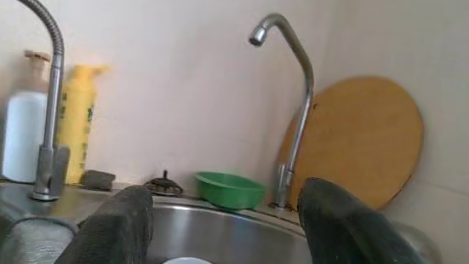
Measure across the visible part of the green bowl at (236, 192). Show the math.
Physical size ~ 12.2 cm
Edge pixels: (198, 183), (261, 199)
Apparent size = sqrt((261 - 198)**2 + (199 - 183)**2) = 65 px
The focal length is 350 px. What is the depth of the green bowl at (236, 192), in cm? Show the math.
Depth = focal length * physical size / apparent size = 350 * 12.2 / 65 = 65.7 cm
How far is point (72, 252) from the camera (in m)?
0.065
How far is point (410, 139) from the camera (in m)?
0.568
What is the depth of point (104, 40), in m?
0.578
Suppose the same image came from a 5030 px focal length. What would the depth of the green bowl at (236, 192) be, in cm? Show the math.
Depth = focal length * physical size / apparent size = 5030 * 12.2 / 65 = 944.1 cm
